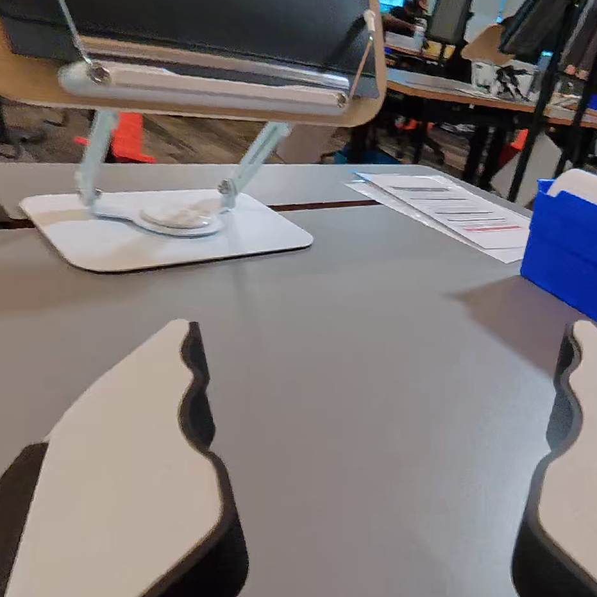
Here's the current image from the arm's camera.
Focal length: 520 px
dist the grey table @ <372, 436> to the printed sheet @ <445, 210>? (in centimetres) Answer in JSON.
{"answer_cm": 51.2}
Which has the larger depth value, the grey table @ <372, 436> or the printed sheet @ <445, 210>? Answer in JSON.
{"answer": "printed sheet"}
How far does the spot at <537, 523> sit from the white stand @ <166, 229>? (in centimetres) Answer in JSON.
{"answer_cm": 46.8}
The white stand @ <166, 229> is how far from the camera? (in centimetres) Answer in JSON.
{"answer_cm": 50.1}
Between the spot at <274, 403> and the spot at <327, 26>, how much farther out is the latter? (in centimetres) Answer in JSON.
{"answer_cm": 15.1}
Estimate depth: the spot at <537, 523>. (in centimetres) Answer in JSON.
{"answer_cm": 6.4}
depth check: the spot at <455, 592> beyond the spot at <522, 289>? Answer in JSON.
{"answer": false}
